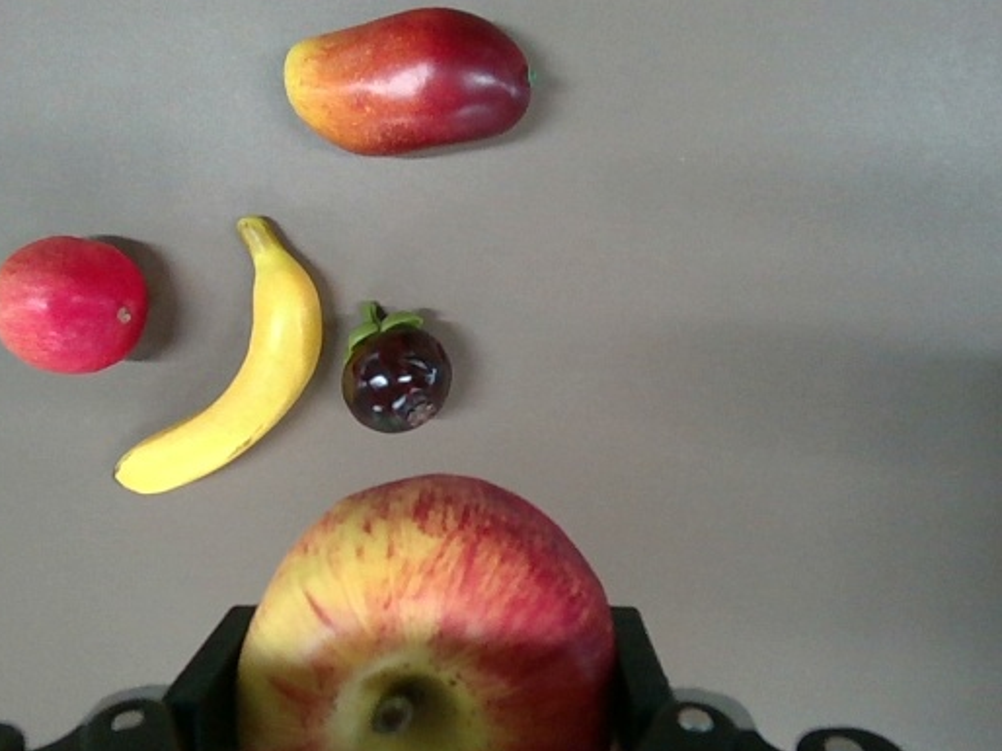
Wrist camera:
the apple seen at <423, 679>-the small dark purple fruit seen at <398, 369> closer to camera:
apple
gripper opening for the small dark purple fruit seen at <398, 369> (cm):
6
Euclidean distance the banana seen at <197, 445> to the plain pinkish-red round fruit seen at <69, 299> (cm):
11
